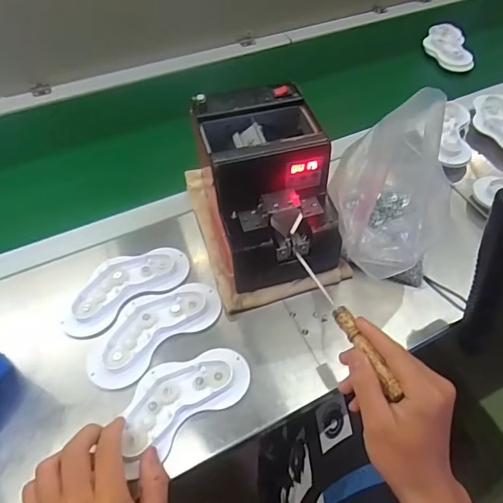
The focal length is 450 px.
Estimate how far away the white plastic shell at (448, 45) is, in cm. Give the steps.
Opposite edges: (425, 52), (471, 52)
True span: about 9.3 cm
Span in pixels = 471 - 425 = 46 px
Distance = focal length * true span / span in pixels = 450 * 9.3 / 46 = 91.0 cm
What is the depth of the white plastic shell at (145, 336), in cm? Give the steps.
Opposite edges: (89, 378), (211, 287)
True span: about 16.5 cm
Span in pixels = sqrt((211 - 89)^2 + (378 - 287)^2) = 152 px
Distance = focal length * true span / span in pixels = 450 * 16.5 / 152 = 48.8 cm
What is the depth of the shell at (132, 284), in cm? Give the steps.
Opposite edges: (62, 328), (183, 252)
True span: about 16.5 cm
Span in pixels = sqrt((183 - 62)^2 + (328 - 252)^2) = 143 px
Distance = focal length * true span / span in pixels = 450 * 16.5 / 143 = 51.9 cm
